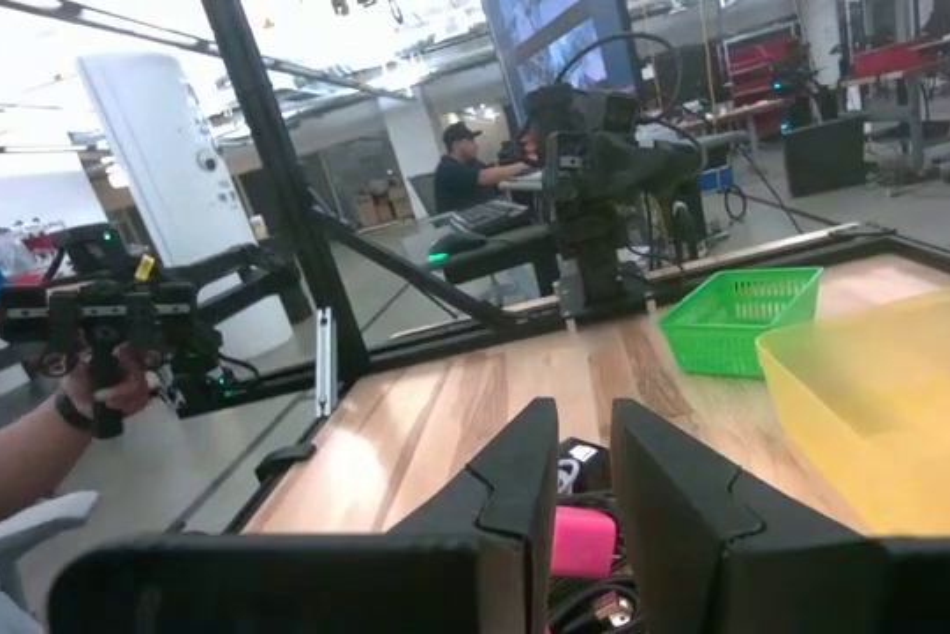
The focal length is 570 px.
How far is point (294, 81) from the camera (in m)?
4.038
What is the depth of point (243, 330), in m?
3.471
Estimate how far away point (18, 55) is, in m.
3.528
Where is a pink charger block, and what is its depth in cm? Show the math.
Location: (584, 538)
Endpoints: (581, 577), (587, 510)
Apparent span = √((587 − 581)² + (577 − 510)²) = 67 px
Physical span ≈ 3.5 cm
Distance from the camera = focal length × physical span ÷ apparent span = 570 × 3.5 ÷ 67 = 29.8 cm
